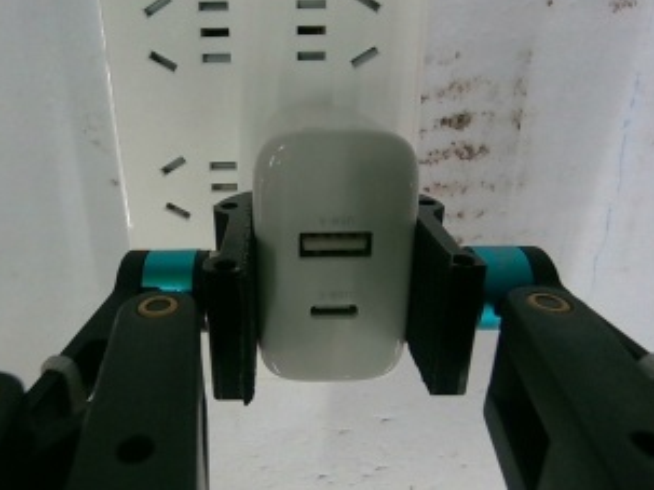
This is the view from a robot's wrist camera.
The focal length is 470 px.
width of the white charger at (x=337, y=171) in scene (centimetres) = 3
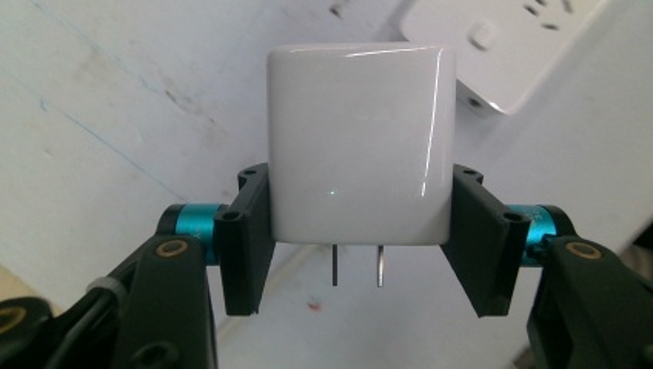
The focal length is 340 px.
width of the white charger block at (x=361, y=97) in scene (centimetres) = 5
